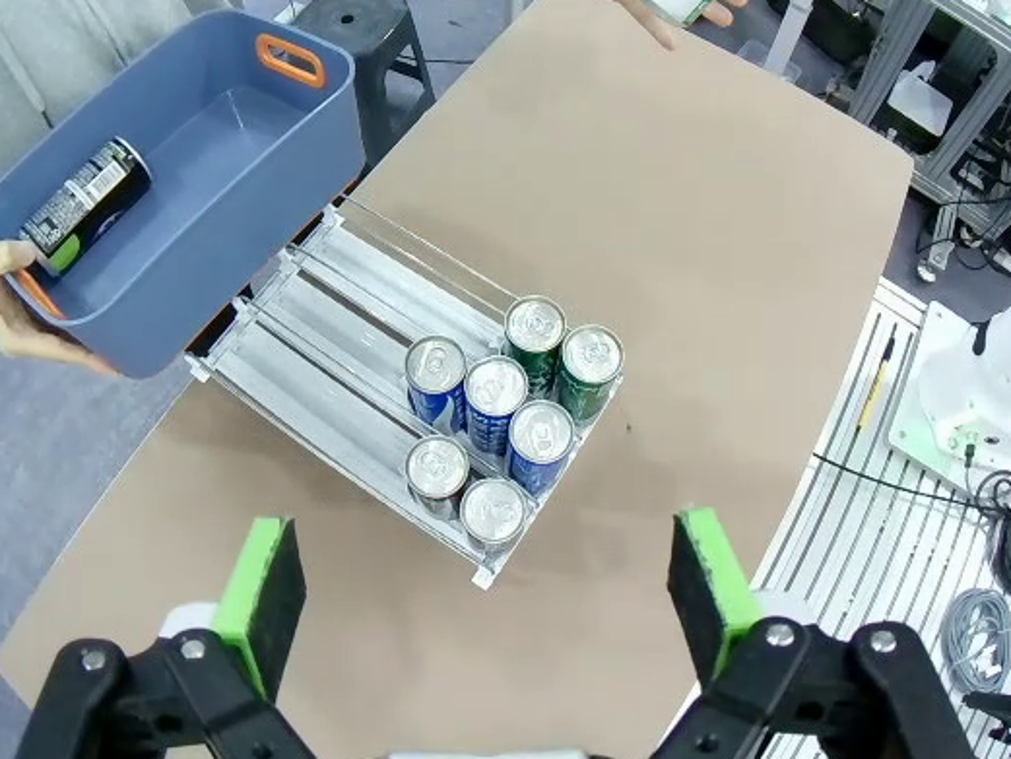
The blue-and-white can at (x=544, y=431) stays put; if you carried the rack at (x=311, y=352) there, would you move it right or left across the image?
right
With the blue bin at (x=237, y=109) as the fixed target, is the green can at (x=590, y=363) moved down or up in the image?
up
In the image, should the blue bin at (x=237, y=109) move up or down to reach the rack at (x=311, y=352)?
down
